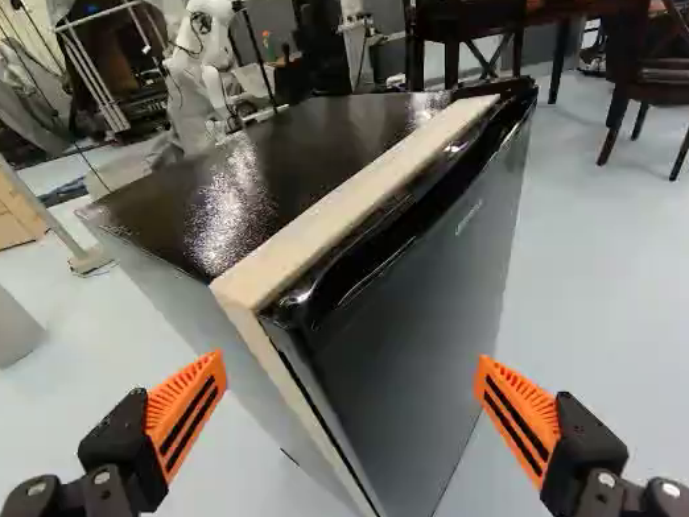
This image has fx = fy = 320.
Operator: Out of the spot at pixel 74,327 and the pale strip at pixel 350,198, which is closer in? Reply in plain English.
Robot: That would be the pale strip at pixel 350,198.
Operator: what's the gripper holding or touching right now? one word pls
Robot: Nothing
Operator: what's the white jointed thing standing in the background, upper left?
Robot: It looks like a white robot arm.
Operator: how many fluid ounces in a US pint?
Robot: There are 16 US fluid ounces in a US pint.
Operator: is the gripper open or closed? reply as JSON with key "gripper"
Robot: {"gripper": "open"}
